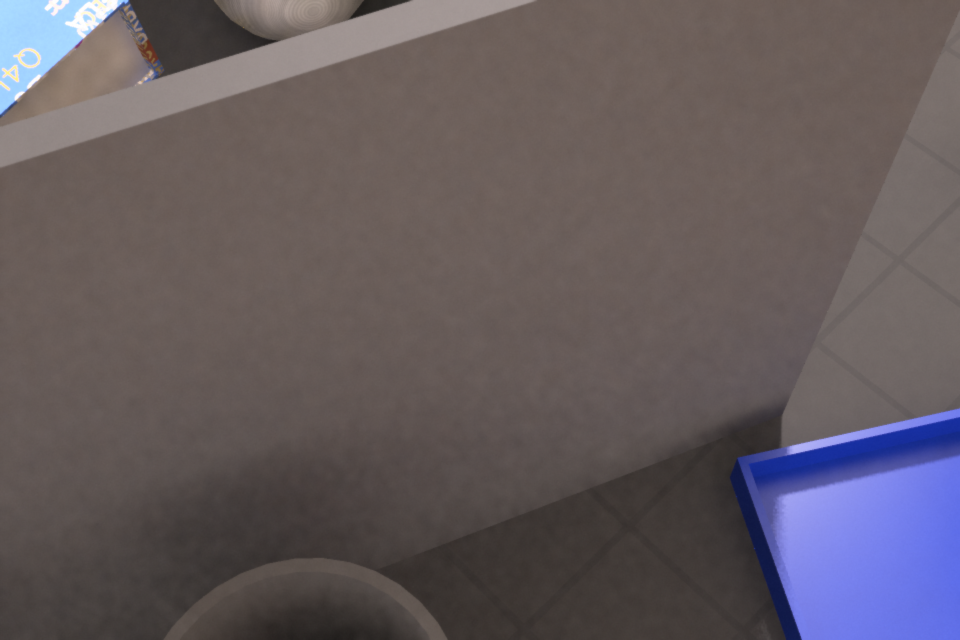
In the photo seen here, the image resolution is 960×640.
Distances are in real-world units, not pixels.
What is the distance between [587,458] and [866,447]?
91 mm

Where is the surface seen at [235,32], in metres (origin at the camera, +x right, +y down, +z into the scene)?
(-0.097, -0.114, 0.474)

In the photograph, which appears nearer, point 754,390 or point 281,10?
point 754,390

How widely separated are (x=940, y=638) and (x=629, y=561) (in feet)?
0.30

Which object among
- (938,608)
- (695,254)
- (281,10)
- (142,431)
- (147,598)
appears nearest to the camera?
(142,431)

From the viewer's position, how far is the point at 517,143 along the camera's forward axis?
0.694 feet

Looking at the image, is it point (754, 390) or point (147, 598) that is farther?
point (754, 390)

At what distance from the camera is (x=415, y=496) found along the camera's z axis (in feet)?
1.08

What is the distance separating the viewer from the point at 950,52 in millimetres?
461

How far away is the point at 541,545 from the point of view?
36.8cm

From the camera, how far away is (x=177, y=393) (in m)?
0.24

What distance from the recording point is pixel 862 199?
11.04 inches

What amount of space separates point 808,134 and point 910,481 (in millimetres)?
167

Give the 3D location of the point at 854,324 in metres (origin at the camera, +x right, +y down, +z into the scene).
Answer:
(0.127, 0.002, 0.403)

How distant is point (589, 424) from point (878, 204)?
0.16 meters

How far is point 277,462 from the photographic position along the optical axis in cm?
28.1

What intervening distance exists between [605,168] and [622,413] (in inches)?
4.77

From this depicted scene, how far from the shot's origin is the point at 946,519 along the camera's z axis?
36.5cm

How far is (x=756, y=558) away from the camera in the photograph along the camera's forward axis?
0.36 meters

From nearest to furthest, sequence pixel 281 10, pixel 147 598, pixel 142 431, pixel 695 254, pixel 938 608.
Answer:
pixel 142 431
pixel 695 254
pixel 147 598
pixel 938 608
pixel 281 10

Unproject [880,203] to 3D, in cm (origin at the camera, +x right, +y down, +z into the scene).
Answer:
(14.4, -4.2, 42.7)

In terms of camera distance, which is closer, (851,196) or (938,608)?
(851,196)

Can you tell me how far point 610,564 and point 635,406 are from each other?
59mm
